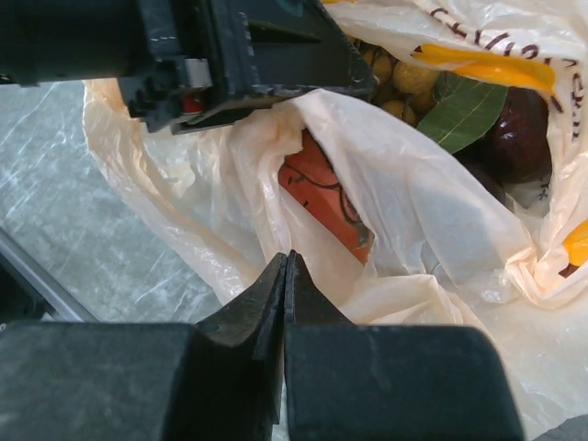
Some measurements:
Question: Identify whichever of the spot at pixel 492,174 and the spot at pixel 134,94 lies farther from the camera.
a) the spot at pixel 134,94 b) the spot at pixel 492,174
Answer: b

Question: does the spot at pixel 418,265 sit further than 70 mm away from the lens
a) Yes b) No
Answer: a

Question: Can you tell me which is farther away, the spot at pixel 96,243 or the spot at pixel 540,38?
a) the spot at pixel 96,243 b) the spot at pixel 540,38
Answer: a

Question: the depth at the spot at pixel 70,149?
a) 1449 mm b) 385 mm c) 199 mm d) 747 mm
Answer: b

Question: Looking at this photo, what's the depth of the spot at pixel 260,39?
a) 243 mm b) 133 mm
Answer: b

